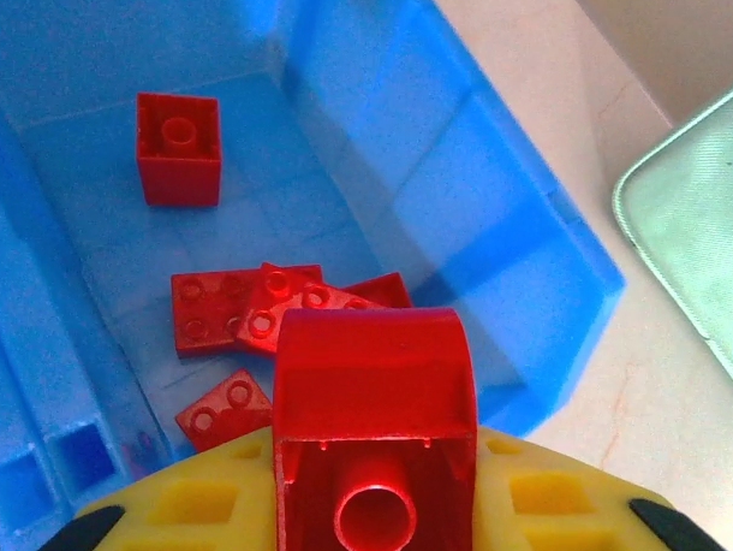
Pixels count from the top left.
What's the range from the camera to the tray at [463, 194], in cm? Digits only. 17.6
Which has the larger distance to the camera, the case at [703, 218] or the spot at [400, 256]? case at [703, 218]
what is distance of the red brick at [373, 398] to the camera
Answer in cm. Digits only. 7.0
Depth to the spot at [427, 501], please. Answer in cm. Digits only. 7.2
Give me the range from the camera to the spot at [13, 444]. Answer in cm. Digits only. 8.5
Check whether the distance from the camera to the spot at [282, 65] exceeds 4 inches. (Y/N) Y
